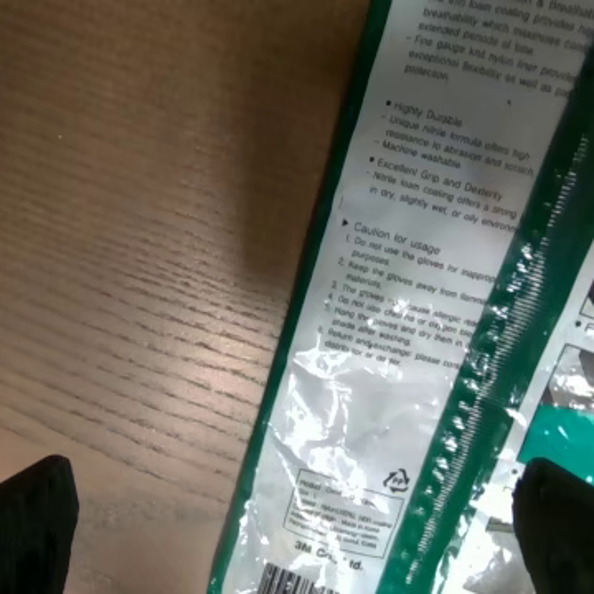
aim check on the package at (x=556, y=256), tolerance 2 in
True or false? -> false
